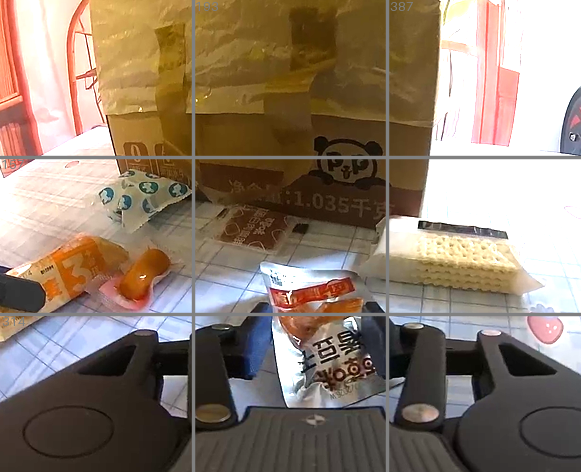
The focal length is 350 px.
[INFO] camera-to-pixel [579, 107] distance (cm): 94.2
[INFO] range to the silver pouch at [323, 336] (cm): 13.5
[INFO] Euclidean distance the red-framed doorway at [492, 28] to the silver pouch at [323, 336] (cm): 62.7
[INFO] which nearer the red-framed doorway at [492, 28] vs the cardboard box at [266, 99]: cardboard box
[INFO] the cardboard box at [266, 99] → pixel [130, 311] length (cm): 14.9
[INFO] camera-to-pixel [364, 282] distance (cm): 20.1
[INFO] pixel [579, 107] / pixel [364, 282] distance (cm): 137.8
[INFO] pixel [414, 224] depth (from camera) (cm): 21.0
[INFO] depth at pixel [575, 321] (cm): 15.0
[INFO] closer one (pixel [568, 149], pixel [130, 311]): pixel [130, 311]
